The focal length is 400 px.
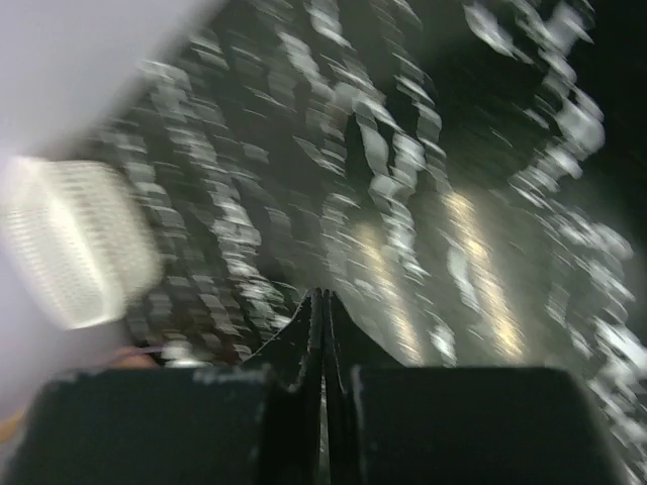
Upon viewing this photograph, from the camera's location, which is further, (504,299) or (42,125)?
(42,125)

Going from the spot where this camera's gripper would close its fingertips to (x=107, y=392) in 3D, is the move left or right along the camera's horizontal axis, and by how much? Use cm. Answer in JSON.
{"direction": "left", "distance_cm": 1.7}

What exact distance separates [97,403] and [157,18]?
0.41 meters

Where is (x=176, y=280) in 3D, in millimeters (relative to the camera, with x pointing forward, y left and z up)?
(565, 216, -48)

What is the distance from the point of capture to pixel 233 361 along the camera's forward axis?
22.22 inches

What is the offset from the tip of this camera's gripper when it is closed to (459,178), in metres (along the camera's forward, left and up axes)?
(0.122, -0.092, 0.066)

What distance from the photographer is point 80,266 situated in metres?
0.71

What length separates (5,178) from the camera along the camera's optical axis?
0.58 metres

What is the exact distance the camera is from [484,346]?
0.31 meters

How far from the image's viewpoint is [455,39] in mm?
238

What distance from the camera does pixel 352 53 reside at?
0.28 metres

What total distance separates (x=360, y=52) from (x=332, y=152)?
0.256 ft

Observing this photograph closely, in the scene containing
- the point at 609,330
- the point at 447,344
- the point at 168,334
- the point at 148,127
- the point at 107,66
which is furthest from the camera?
the point at 168,334

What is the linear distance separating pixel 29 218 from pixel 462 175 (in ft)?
2.32

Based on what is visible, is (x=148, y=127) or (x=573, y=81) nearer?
(x=573, y=81)

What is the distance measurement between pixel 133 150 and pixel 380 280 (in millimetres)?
357

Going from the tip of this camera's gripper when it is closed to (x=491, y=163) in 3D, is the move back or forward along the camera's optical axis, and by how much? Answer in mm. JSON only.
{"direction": "forward", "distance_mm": 105}

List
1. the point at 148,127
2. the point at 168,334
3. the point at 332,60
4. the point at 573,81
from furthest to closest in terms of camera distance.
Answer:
1. the point at 168,334
2. the point at 148,127
3. the point at 332,60
4. the point at 573,81

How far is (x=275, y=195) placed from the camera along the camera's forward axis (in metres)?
0.38

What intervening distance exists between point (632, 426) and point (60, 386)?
350 mm

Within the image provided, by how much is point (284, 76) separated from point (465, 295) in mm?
226

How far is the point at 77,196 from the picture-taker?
0.50 meters

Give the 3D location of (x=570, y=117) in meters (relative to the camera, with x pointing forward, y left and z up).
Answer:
(0.220, -0.137, 0.073)

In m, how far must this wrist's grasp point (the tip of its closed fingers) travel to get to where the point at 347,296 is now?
0.23

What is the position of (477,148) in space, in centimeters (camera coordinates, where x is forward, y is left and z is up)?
(25.6, -9.7, 6.4)

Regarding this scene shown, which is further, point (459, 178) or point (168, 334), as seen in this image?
point (168, 334)

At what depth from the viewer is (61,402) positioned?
0.106ft
